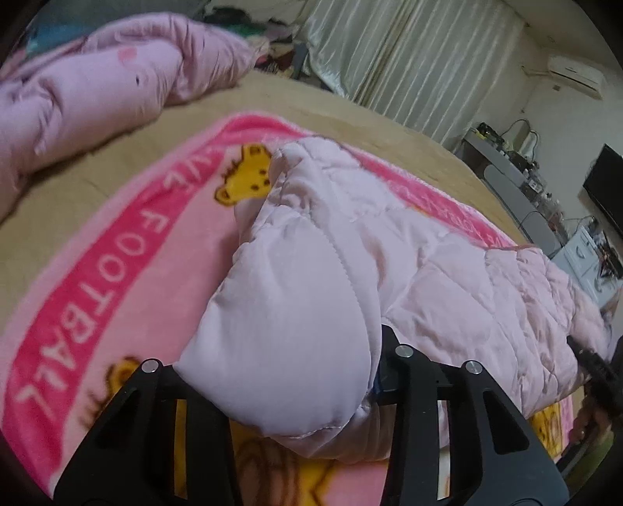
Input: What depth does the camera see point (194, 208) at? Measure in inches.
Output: 11.5 inches
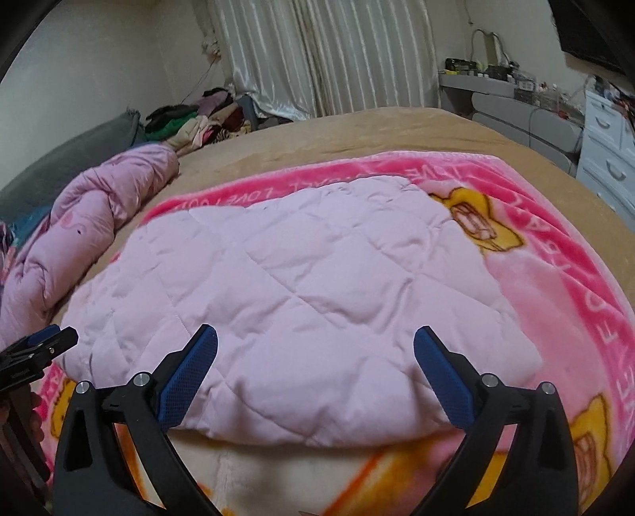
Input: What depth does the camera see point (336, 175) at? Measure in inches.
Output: 19.9 inches
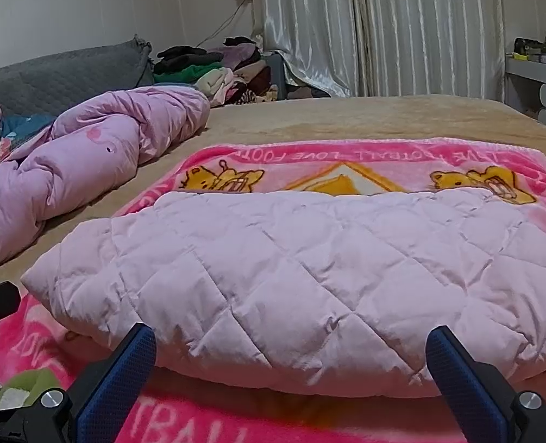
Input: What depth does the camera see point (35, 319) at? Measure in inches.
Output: 14.7 inches
